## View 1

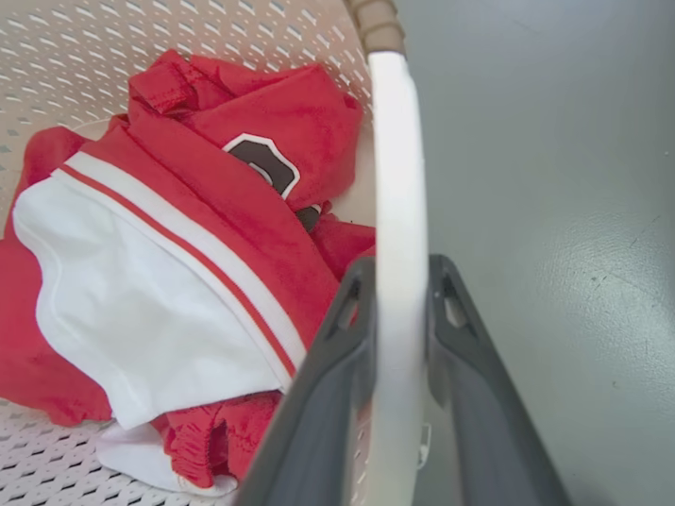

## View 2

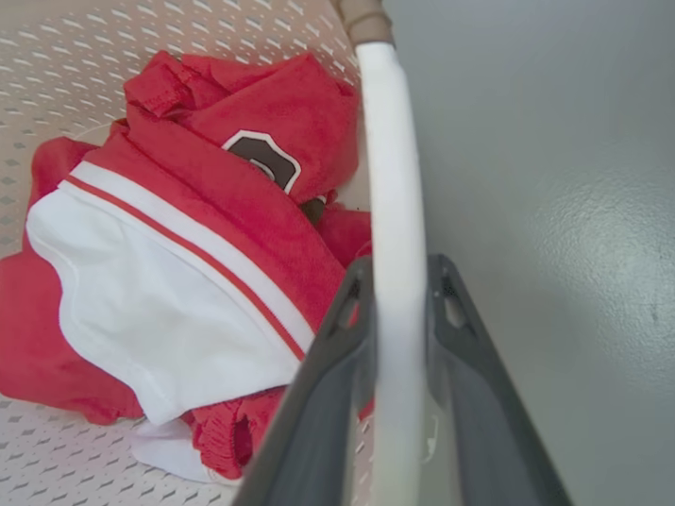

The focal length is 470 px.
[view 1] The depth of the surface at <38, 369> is 9.2 in.
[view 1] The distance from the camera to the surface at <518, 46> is 9.7 in.
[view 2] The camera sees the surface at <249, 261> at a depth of 7.5 in.
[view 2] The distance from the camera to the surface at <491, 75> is 8.9 in.
